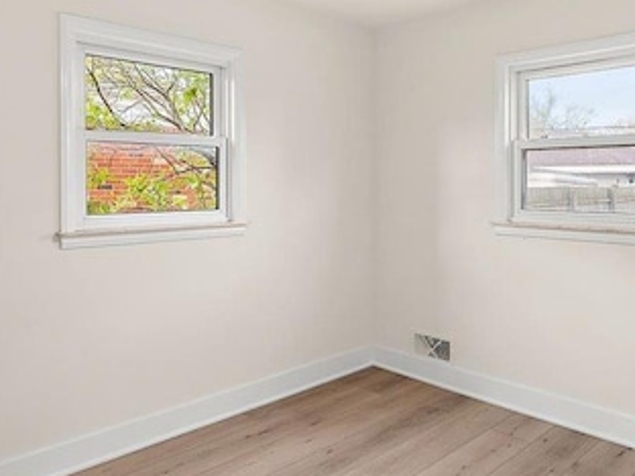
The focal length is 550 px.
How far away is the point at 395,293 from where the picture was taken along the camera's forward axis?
3848mm

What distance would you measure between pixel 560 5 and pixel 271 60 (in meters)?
1.65

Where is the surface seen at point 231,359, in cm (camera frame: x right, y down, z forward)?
(-49, 67, 319)

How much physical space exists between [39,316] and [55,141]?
2.53ft

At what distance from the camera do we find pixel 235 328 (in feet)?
10.5

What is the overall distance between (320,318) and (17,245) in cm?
189

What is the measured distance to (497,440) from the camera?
288 cm

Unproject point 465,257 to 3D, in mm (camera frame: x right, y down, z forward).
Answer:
(922, 107, 3423)

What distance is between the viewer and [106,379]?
269 cm

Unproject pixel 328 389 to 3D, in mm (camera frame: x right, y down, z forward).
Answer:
(74, 944, 3570)

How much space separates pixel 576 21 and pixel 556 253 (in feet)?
4.11

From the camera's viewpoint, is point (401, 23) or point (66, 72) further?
point (401, 23)

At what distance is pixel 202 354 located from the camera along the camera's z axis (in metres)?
3.05

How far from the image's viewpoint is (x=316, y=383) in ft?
11.9

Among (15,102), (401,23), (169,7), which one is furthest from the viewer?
(401,23)

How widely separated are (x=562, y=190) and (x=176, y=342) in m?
2.27

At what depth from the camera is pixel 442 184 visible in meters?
3.49

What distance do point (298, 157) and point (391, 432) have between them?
167 centimetres

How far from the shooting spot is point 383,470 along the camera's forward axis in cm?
261

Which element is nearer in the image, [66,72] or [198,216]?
[66,72]

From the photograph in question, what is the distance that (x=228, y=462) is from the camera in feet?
8.82

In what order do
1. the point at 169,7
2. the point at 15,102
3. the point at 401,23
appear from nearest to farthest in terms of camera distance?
the point at 15,102 < the point at 169,7 < the point at 401,23

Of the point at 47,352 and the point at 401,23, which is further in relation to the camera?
the point at 401,23
